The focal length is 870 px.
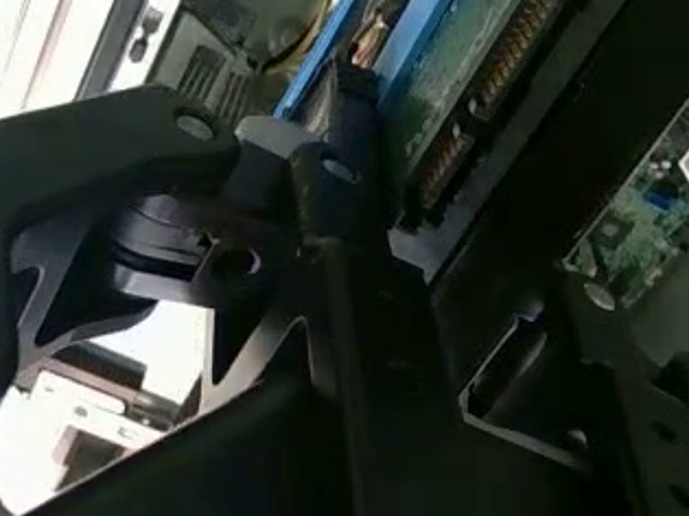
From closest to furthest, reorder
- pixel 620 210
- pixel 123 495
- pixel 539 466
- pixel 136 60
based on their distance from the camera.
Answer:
pixel 123 495, pixel 539 466, pixel 136 60, pixel 620 210

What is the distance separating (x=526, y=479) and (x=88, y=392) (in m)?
0.37

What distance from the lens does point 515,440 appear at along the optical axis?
9.2cm

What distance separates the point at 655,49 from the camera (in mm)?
114

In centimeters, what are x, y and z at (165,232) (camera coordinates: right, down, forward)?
(-2.2, -0.3, 10.7)

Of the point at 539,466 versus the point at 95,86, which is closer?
the point at 539,466

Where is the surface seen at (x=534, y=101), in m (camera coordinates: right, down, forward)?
(0.027, -0.022, 0.121)

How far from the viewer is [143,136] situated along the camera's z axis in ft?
0.34

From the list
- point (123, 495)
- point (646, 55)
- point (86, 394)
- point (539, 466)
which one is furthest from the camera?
point (86, 394)

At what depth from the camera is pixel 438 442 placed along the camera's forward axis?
0.08 m

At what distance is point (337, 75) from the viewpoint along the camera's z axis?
0.517ft

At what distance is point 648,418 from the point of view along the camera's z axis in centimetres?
9.5

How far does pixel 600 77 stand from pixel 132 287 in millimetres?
68

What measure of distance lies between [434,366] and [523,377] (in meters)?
0.04

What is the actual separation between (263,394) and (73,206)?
2.8 cm

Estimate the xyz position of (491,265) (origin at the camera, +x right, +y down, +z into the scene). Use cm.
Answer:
(2.2, 0.1, 13.1)

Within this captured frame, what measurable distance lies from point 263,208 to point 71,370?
0.34 metres

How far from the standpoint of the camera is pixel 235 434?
78mm

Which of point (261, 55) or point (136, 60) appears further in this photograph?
point (261, 55)

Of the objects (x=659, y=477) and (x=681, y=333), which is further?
(x=681, y=333)

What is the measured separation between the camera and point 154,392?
440mm

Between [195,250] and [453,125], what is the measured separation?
4.3 cm

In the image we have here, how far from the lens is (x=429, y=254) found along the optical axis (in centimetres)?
13.3
